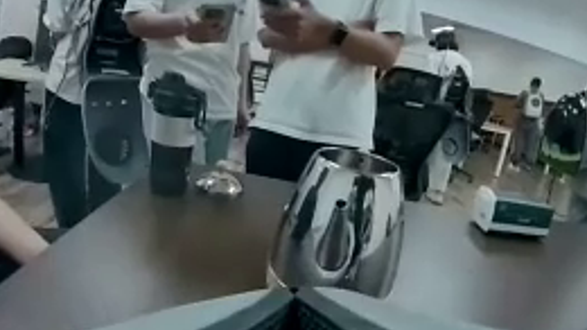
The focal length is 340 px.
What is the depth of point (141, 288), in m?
0.345
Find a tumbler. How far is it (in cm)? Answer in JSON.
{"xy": [174, 134], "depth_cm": 55.9}
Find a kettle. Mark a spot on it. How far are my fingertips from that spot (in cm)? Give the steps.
Where the fingertips would meet: pixel (321, 280), depth: about 11.0 cm
Kettle: pixel (339, 222), depth: about 29.0 cm
Ahead = object depth - fingertip depth = 29.0 - 11.0 = 18.0 cm
Right of the fingertips: about 2.8 cm
Down from the fingertips: about 3.4 cm
Distance = sqrt(ahead^2 + right^2 + down^2) = sqrt(18.0^2 + 2.8^2 + 3.4^2) = 18.5 cm
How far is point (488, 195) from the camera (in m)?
0.670
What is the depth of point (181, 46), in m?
1.030
